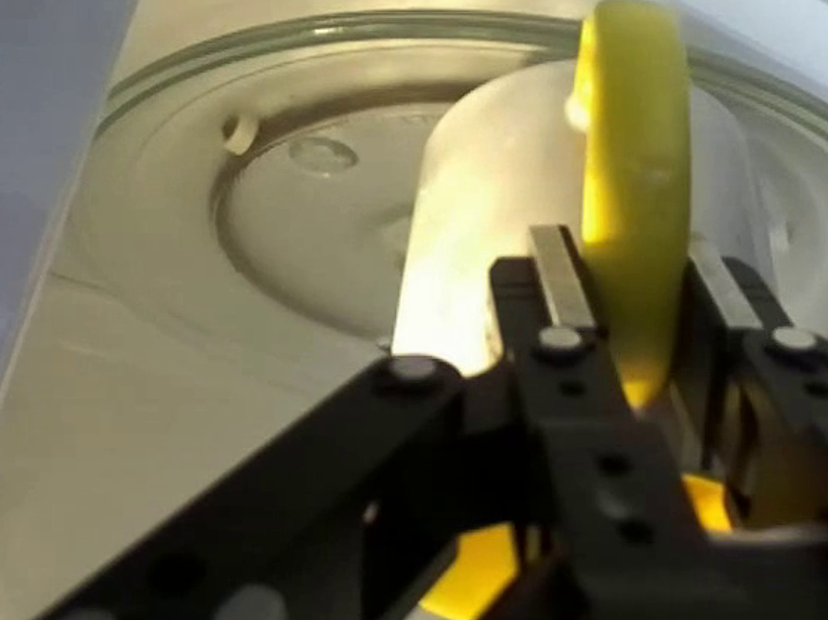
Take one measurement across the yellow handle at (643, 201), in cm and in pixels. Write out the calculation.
True size ≈ 1.7 cm
Opposite edges: (582, 203), (692, 201)
Size in the image = √((692 - 582)² + (203 - 201)²) = 110 px
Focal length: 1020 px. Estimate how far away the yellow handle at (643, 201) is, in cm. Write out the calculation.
Distance from the camera = focal length · true size / size in the image = 1020 · 1.7 / 110 = 15.8 cm
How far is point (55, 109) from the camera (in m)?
0.145
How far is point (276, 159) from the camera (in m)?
0.296
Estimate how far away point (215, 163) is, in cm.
30.3
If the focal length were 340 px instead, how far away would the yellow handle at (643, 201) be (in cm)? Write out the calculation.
Distance from the camera = focal length · true size / size in the image = 340 · 1.7 / 110 = 5.3 cm
